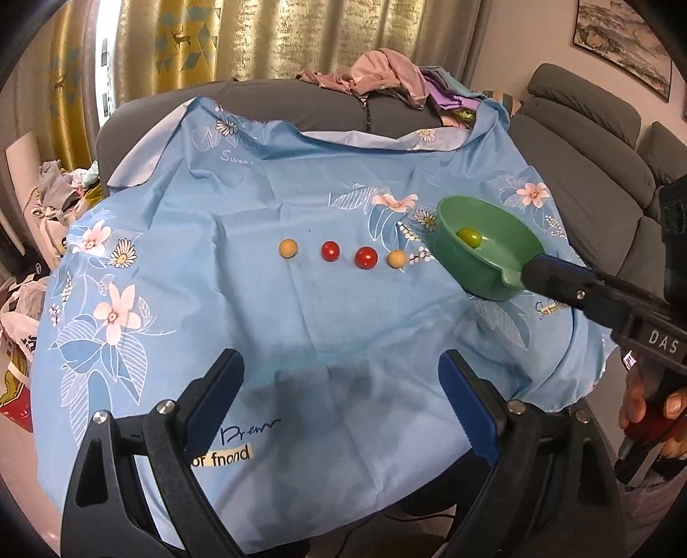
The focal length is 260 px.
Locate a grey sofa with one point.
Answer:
(579, 128)

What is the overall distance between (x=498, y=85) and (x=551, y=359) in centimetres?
148.7

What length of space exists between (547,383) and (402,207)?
16.30 inches

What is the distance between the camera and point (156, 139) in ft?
1.418

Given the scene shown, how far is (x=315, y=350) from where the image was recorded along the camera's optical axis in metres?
0.268

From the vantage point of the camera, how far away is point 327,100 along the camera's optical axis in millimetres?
601

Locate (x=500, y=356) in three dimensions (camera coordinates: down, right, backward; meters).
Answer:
(0.093, 0.190, -0.273)

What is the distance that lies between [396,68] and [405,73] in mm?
35

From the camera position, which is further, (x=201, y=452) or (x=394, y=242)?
(x=394, y=242)

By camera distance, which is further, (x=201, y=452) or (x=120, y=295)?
(x=120, y=295)

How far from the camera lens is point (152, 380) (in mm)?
200

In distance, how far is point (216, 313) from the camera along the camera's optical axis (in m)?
0.248

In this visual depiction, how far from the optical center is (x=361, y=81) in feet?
1.964

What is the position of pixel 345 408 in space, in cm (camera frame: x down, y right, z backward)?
(11.3, 0.1, -21.3)

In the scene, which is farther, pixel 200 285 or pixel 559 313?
pixel 559 313

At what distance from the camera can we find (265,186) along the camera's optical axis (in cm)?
44.6

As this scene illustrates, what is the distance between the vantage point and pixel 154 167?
1.537 feet

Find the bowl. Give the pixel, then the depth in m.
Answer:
[506, 279], 0.284 m

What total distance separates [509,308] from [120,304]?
0.550 m

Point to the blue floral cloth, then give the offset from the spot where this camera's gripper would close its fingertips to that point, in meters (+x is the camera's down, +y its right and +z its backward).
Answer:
(258,214), offset (-0.137, -0.133, -0.254)
